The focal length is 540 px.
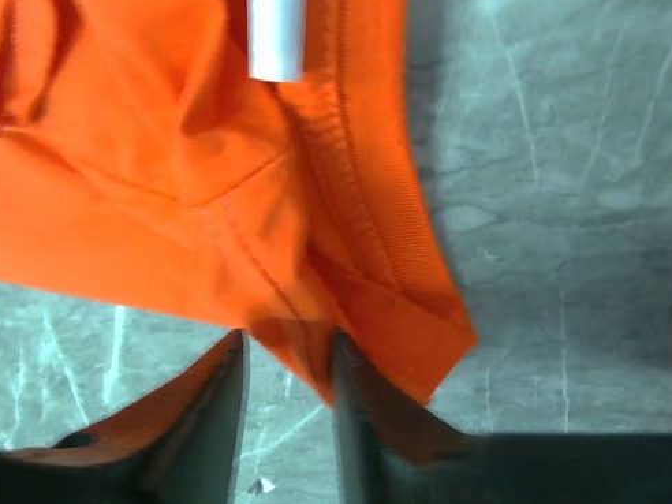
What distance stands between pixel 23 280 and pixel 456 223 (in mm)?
168

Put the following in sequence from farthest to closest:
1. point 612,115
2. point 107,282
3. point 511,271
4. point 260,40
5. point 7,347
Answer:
point 7,347, point 107,282, point 511,271, point 612,115, point 260,40

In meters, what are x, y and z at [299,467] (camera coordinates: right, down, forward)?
(-0.015, 0.087, 0.211)

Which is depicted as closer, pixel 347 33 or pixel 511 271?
pixel 347 33

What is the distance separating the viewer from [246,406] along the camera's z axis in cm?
20.9

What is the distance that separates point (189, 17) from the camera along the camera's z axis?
0.130 meters

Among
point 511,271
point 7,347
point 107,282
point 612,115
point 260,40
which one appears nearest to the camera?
point 260,40

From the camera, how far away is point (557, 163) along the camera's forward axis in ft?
0.477

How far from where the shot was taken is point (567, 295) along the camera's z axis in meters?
0.156

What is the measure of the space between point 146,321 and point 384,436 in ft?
0.518

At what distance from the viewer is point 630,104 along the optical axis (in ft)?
0.446

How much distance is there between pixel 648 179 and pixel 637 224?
0.012 m

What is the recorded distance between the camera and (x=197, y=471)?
0.084m

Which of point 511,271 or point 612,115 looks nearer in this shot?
point 612,115

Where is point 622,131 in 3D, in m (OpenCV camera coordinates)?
(0.071, -0.030, 0.138)

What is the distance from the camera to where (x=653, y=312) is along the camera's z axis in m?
0.150

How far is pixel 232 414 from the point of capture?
12.1 cm

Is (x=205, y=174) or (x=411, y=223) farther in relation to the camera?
(x=411, y=223)

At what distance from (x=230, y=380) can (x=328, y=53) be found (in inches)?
3.19

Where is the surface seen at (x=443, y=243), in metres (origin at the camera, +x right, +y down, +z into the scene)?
(0.032, -0.002, 0.162)

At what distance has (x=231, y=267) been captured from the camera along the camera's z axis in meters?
0.139

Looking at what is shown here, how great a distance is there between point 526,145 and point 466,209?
0.077ft

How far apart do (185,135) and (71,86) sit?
0.198ft
